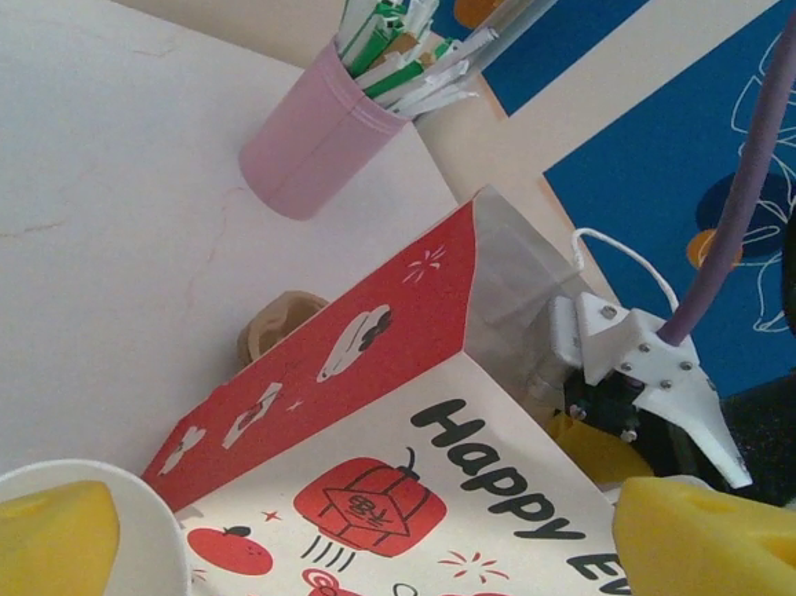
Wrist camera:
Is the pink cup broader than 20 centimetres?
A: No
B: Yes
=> A
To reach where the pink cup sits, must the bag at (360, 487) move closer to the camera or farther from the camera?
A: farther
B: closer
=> A
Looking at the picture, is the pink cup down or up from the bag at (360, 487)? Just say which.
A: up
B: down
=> A
